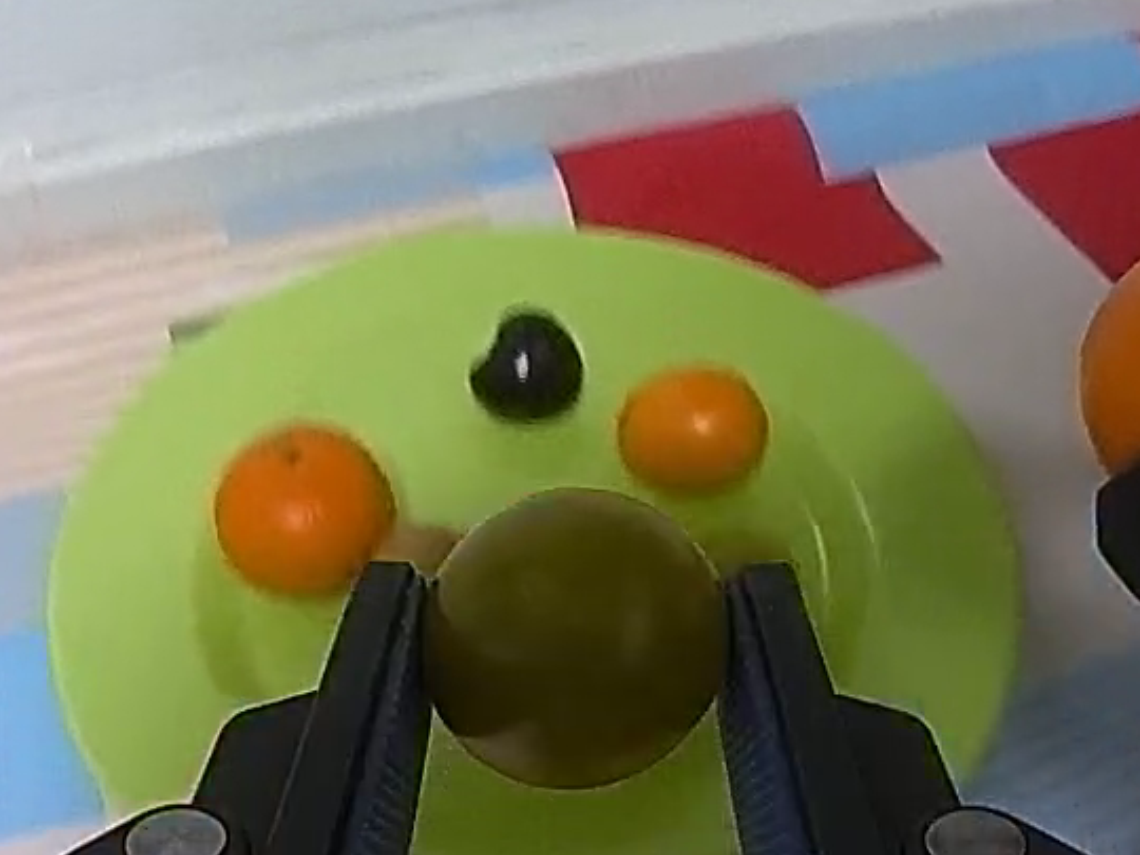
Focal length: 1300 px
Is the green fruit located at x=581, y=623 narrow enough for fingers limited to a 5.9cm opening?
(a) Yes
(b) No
a
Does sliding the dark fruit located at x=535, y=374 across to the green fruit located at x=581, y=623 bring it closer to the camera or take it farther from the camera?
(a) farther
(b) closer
b
